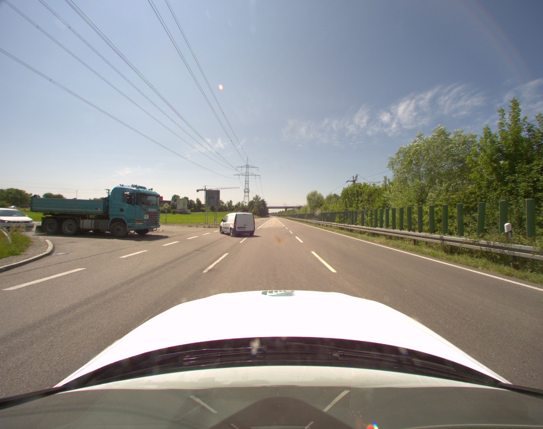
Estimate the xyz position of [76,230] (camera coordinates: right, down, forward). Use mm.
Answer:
(-13127, 1103, 13404)

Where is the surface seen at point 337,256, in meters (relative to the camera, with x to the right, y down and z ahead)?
(2.28, 1.57, 7.48)

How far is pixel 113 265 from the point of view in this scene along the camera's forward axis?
642 centimetres

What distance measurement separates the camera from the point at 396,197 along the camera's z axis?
15376 mm

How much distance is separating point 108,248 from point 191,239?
4.21 meters

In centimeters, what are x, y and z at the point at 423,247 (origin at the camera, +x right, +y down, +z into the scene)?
(648, 146, 890)

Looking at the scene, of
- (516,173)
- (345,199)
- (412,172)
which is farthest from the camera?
(345,199)

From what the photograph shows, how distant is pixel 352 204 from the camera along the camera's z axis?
904 inches

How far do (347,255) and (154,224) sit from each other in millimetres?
13397

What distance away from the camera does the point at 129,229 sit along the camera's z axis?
1318 cm

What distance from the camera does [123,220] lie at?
13183 millimetres

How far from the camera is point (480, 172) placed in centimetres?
1014

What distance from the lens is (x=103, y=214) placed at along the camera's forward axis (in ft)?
43.7

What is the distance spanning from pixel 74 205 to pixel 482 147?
75.5ft

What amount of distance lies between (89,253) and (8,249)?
7.88 ft

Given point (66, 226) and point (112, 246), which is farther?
point (66, 226)

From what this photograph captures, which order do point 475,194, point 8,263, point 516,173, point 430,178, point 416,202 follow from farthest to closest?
point 430,178 > point 416,202 > point 475,194 > point 516,173 > point 8,263

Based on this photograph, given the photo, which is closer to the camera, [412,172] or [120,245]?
[120,245]

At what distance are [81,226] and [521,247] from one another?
820 inches

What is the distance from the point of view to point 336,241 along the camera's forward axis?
466 inches

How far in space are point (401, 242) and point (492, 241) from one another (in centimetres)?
480

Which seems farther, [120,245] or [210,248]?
[120,245]

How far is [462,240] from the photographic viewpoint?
247 inches
